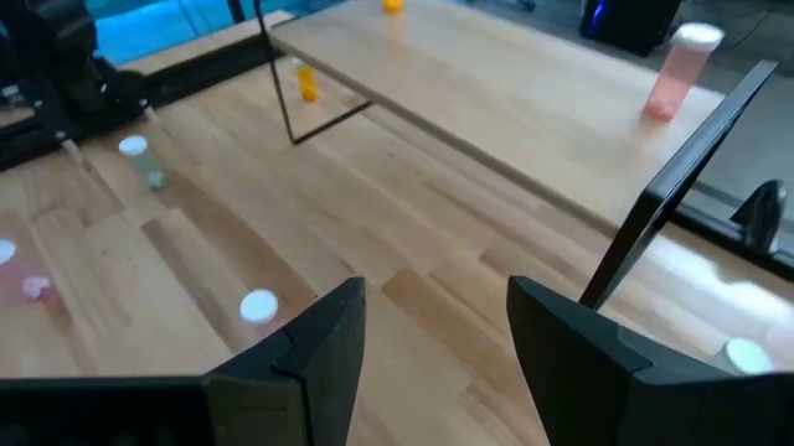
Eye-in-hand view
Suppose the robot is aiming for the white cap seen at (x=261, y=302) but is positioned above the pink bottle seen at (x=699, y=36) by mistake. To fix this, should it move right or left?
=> Left
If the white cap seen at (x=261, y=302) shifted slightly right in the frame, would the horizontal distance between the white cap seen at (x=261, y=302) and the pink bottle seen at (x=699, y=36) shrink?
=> Yes
